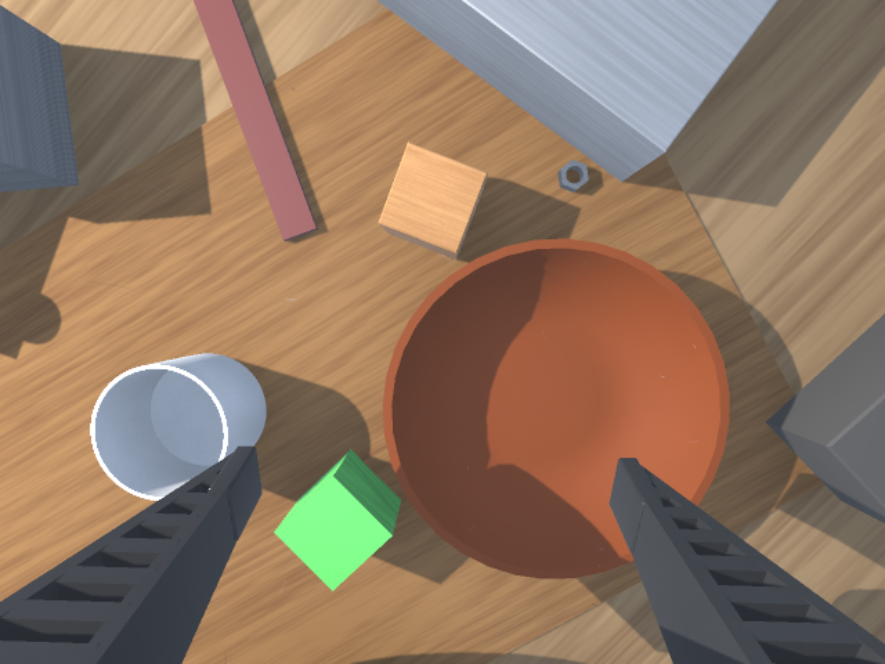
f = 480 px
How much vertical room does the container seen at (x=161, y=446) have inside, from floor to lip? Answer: Approximately 0.029 m.
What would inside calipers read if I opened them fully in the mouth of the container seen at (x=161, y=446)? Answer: Approximately 0.043 m.
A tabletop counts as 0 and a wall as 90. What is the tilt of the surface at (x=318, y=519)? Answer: Approximately 0°.
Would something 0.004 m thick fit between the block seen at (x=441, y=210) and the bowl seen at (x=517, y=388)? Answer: Yep.
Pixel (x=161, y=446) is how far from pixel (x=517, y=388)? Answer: Approximately 0.140 m.
